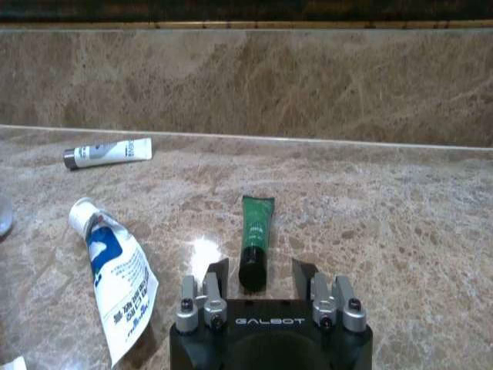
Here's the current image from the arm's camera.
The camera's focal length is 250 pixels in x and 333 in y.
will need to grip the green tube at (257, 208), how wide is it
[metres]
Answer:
Around 0.024 metres.
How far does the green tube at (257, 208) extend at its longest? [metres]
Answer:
Around 0.088 metres.
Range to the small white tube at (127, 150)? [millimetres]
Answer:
Around 367 millimetres.
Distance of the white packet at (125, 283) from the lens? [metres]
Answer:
Around 0.206 metres.
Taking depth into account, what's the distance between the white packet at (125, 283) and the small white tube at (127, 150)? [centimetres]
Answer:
Around 20.5 centimetres.
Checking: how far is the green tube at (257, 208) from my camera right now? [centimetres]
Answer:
Around 26.6 centimetres.
